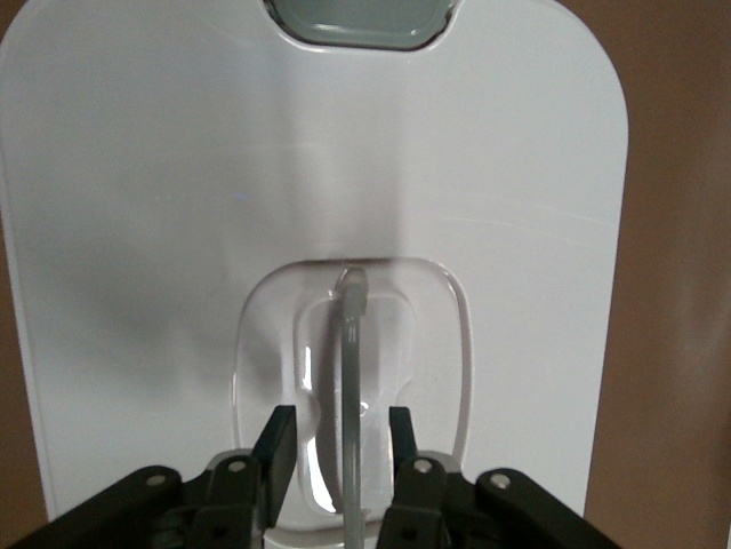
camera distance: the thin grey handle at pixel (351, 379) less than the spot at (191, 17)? no
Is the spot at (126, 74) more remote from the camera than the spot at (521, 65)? no
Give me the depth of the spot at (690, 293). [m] 0.392 metres
